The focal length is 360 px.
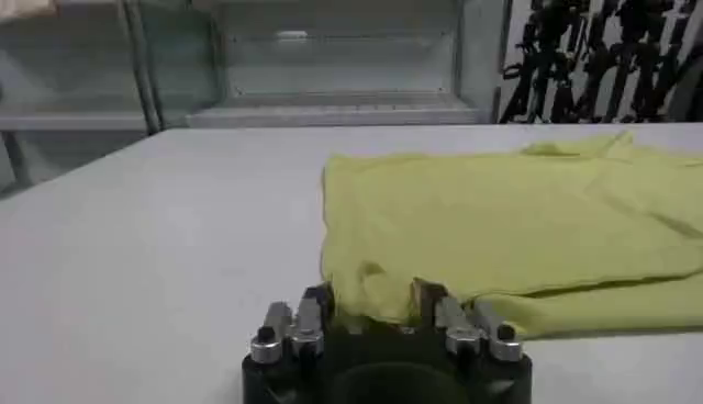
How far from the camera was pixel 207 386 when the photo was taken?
0.160 metres

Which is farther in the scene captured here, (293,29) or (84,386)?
(293,29)

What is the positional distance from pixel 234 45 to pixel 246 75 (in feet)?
0.371

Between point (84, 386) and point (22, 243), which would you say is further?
point (22, 243)

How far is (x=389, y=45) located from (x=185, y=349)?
1.385 m

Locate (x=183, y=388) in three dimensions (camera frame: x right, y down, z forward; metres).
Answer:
(-0.075, 0.080, 0.160)

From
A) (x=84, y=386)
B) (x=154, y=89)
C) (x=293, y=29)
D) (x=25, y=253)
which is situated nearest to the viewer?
(x=84, y=386)

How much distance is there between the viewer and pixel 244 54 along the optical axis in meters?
1.392

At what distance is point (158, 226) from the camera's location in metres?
0.286

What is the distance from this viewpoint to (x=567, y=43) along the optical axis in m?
1.088

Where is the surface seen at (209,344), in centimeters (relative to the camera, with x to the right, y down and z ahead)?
(-7.2, 6.9, 18.1)

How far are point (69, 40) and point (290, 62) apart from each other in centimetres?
85.0

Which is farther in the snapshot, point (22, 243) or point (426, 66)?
point (426, 66)

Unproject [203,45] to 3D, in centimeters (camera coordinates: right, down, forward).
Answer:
(-53.5, -58.0, 129.4)

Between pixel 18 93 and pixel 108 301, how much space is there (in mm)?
1345

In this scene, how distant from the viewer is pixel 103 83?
1.178 metres

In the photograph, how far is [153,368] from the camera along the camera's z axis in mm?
169

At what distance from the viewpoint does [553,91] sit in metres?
1.136

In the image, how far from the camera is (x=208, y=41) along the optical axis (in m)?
1.321

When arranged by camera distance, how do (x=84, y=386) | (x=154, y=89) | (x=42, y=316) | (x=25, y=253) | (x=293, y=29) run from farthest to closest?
(x=293, y=29)
(x=154, y=89)
(x=25, y=253)
(x=42, y=316)
(x=84, y=386)

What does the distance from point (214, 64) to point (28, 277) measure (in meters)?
1.337

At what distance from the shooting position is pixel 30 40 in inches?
54.57

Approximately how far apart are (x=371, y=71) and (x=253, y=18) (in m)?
0.482
